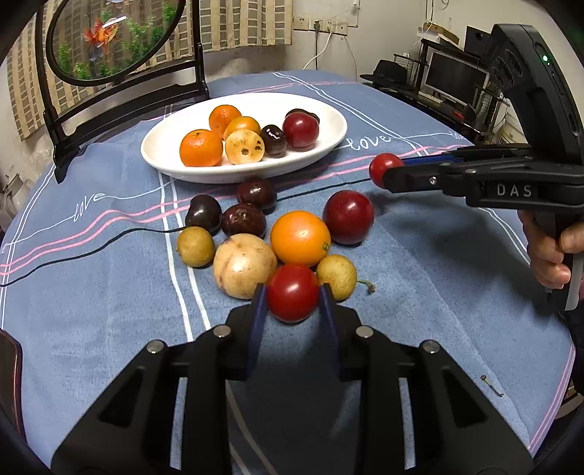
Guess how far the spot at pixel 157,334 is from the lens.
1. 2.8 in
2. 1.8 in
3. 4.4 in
3. 4.4 in
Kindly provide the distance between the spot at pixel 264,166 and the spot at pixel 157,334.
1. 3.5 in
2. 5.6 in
2. 5.6 in
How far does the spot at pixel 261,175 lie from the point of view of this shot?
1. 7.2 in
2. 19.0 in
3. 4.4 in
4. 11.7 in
1. 7.2 in
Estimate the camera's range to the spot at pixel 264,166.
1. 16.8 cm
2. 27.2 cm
1. 16.8 cm
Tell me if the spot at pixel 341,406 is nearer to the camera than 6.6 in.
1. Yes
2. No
1. Yes
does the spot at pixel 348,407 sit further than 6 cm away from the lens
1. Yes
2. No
1. Yes
